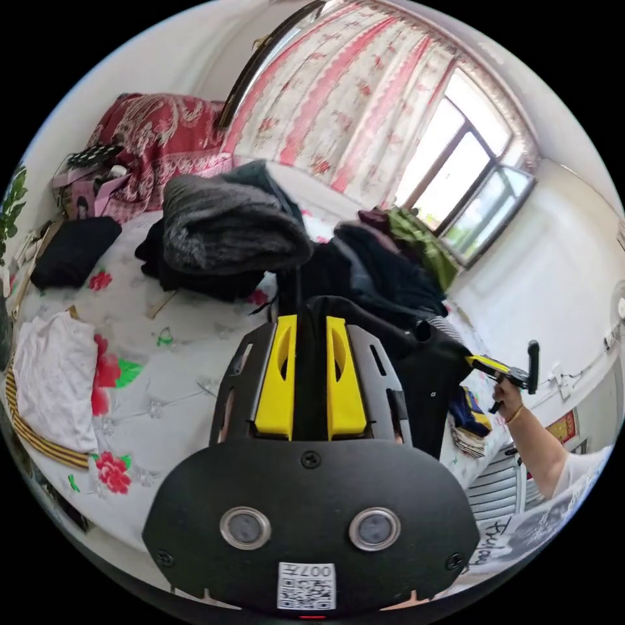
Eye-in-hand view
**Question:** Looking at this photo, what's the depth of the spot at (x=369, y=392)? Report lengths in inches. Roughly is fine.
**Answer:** About 3in from the camera.

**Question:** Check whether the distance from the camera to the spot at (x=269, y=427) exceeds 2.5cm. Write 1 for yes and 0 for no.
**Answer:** 1

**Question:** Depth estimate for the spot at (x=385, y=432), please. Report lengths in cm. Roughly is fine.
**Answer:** Depth: 6cm.

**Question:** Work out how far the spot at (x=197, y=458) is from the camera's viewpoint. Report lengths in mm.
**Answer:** Close to 43mm.

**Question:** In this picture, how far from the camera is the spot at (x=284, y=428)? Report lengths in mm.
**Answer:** 61mm.

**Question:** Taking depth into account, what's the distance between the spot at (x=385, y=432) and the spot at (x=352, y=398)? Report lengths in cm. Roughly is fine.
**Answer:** Best guess: 2cm.

